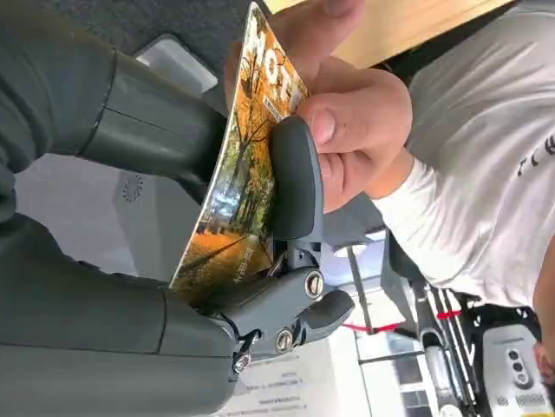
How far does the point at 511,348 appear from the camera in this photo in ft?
4.626

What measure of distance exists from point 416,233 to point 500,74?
11.99 inches

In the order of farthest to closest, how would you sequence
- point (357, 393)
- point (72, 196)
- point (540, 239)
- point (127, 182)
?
point (357, 393) → point (72, 196) → point (127, 182) → point (540, 239)

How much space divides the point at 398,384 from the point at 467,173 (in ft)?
18.025

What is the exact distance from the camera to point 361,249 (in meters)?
4.063

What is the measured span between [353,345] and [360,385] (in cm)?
54.3

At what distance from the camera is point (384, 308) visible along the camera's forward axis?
5.469 m

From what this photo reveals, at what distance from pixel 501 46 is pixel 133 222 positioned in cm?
99.9

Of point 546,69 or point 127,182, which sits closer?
point 546,69

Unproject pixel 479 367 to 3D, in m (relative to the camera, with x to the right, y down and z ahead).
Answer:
(0.796, 0.626, 1.462)

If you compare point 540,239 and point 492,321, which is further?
point 492,321

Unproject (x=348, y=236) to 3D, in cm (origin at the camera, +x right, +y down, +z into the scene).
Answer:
(68.2, 27.3, 363.1)

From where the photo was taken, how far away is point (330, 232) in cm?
341.3

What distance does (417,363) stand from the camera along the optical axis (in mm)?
5262

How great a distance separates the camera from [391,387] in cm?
527.6

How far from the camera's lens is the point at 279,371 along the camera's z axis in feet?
16.429

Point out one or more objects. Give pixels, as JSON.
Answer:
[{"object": "card", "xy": [241, 173]}]

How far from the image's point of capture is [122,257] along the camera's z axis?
3.201 meters
